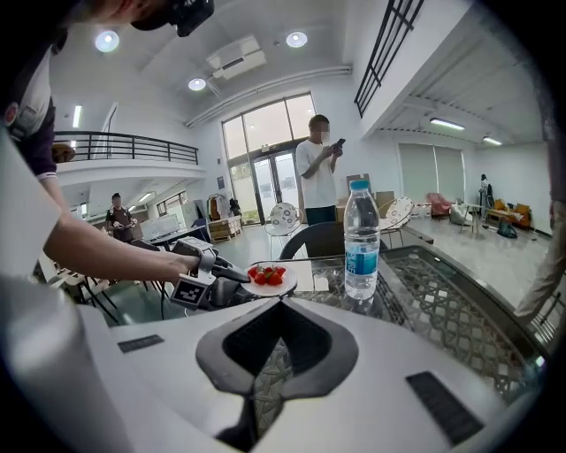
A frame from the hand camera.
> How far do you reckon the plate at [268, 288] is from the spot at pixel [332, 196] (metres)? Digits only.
1.095
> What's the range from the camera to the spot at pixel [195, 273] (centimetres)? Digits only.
22.7
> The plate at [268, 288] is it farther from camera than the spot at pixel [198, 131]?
Nope
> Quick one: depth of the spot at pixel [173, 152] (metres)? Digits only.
3.183
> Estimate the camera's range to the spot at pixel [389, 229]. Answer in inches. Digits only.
40.0
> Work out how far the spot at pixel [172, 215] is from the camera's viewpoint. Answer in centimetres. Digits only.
147.3
